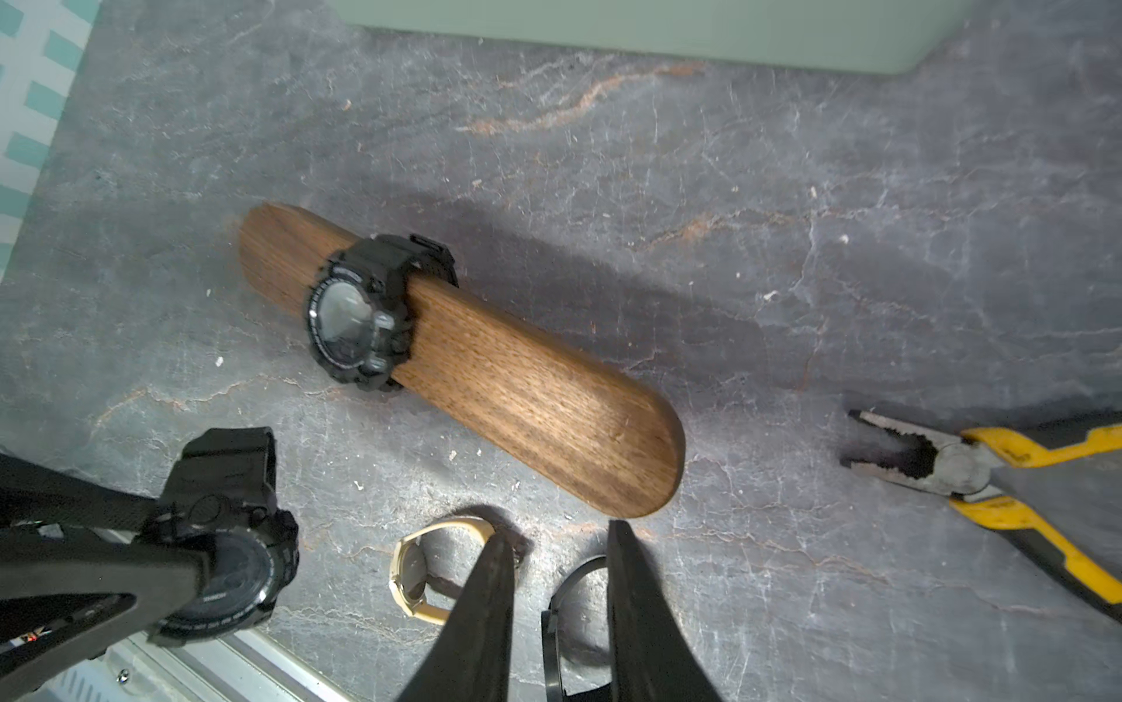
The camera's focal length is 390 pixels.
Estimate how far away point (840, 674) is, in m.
0.195
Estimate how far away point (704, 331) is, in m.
0.232
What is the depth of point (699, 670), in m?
0.062
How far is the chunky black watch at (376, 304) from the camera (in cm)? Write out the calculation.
Actual size ≈ 4.8 cm
Edges: (320, 271), (411, 325)
Apparent size = √((411 - 320)² + (325 - 271)²) = 106 px
Depth = focal length · actual size / apparent size = 390 · 4.8 / 106 = 17.7 cm
